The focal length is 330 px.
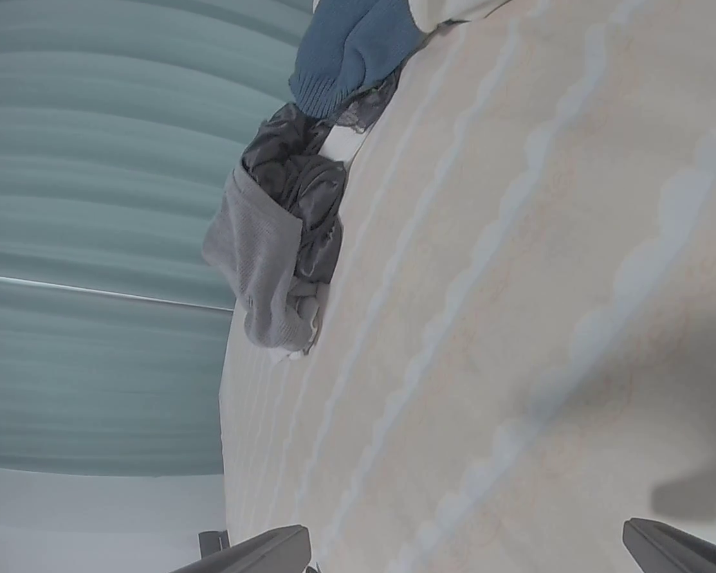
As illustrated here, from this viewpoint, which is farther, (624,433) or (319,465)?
(319,465)

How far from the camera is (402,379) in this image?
0.652 feet

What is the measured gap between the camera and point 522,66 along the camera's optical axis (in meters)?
0.165

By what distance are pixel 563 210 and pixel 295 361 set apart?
1.174 feet

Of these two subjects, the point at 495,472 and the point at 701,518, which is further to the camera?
the point at 495,472

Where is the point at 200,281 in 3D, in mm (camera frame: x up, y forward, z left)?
(43, 1614, 752)

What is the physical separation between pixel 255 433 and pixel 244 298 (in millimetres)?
384

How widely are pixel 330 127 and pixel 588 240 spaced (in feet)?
1.148

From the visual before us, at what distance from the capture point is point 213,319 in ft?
5.719

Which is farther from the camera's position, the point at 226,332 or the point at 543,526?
the point at 226,332

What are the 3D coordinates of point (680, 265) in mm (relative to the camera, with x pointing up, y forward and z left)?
(13, 74, -98)

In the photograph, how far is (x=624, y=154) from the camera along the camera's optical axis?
10.1 centimetres

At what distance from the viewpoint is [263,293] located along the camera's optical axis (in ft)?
1.117

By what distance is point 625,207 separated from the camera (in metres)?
0.096

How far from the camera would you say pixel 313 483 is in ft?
1.012

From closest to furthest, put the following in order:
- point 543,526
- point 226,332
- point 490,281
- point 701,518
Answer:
point 701,518, point 543,526, point 490,281, point 226,332

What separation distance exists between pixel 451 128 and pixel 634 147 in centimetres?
13.2

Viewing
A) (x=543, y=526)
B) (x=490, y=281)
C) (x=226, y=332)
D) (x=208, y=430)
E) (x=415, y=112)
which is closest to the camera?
(x=543, y=526)

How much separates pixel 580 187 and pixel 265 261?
0.955 ft

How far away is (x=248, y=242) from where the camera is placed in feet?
1.165

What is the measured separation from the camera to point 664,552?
3.7 cm

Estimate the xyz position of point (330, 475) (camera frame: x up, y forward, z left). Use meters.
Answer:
(-0.164, 0.272, 0.032)

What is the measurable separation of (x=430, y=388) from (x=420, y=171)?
0.151m
